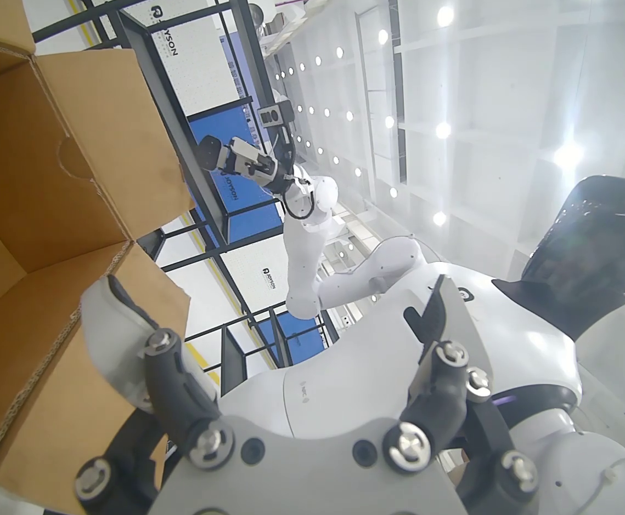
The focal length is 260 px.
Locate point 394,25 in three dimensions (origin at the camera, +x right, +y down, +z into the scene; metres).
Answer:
(1.349, -3.807, 4.231)

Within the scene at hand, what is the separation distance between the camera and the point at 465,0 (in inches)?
120.22

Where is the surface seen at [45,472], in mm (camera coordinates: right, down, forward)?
(-155, 124, 128)

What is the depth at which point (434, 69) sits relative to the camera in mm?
3940

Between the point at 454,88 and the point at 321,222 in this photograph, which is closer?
the point at 321,222

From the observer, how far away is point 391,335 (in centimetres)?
42.6

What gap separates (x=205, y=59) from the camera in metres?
2.325

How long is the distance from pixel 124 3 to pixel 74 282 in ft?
2.604

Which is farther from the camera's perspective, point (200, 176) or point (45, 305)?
point (200, 176)

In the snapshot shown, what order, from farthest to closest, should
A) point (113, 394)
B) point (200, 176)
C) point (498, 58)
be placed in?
point (498, 58)
point (200, 176)
point (113, 394)

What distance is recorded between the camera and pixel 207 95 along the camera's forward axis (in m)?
2.477

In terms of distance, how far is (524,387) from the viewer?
0.310 metres

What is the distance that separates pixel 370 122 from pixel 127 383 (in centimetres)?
628.9

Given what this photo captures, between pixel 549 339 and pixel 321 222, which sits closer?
pixel 549 339

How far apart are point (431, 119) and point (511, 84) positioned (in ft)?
4.551

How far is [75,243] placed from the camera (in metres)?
0.334

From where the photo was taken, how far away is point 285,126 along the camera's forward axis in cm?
47.0

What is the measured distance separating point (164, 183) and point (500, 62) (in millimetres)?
4274

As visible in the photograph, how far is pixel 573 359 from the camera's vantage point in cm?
35.2

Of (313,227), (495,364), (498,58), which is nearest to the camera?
(495,364)

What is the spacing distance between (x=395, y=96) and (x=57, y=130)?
566.8 cm

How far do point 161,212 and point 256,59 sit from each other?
65.0 centimetres

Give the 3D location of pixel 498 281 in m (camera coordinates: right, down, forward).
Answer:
(0.324, 0.041, 0.450)
